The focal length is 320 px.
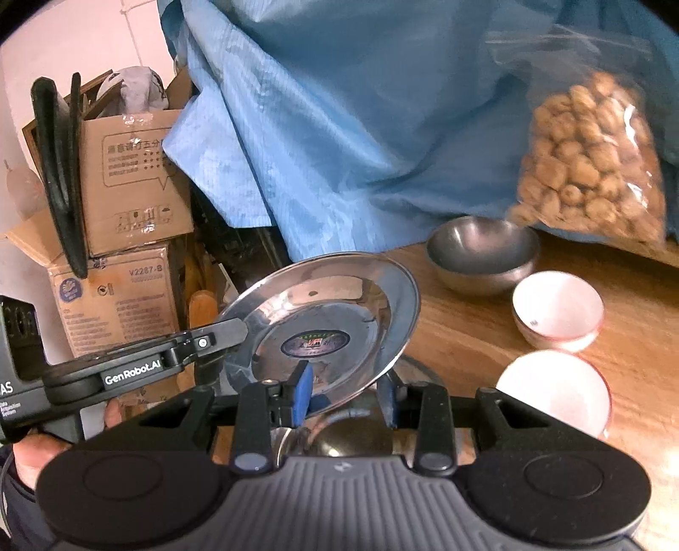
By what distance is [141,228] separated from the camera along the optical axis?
377 mm

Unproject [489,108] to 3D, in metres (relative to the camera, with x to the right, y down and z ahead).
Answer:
(0.177, -0.228, 0.302)

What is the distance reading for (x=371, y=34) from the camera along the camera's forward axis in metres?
0.250

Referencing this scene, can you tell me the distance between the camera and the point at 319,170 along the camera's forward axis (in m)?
0.407

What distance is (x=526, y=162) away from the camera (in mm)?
247

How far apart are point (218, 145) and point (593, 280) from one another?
461 millimetres

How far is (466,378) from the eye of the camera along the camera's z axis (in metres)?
0.244

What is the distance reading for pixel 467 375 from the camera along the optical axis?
24.7 cm

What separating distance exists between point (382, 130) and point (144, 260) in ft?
1.229

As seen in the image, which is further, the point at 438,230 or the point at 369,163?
the point at 369,163

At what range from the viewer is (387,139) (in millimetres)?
372

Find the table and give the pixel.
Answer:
[466,335]

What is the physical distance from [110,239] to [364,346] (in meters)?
0.398

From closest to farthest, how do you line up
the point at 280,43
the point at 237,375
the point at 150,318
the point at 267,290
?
the point at 237,375 → the point at 267,290 → the point at 280,43 → the point at 150,318

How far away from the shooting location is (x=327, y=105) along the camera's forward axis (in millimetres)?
352

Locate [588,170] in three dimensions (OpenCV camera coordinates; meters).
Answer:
(0.200, -0.104, 0.185)

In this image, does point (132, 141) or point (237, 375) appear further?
point (132, 141)
